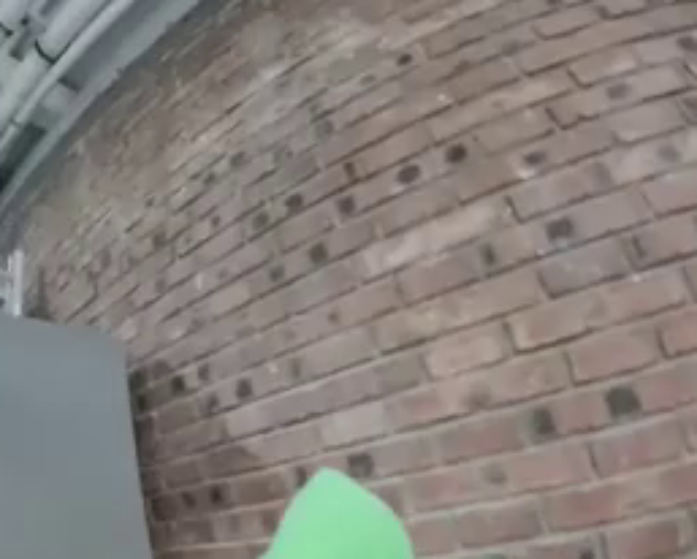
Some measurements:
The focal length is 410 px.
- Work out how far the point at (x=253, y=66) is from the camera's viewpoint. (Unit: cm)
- About 96.0 cm.
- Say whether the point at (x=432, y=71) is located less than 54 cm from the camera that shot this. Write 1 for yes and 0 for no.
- 0
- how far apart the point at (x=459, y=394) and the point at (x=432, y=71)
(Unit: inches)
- Around 22.0 in, point to point.
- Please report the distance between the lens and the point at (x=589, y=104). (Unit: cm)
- I'd estimate 60.9 cm.
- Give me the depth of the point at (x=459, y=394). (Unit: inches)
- Close to 21.3 in.
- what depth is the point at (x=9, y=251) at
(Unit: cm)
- 135.6 cm, roughly.
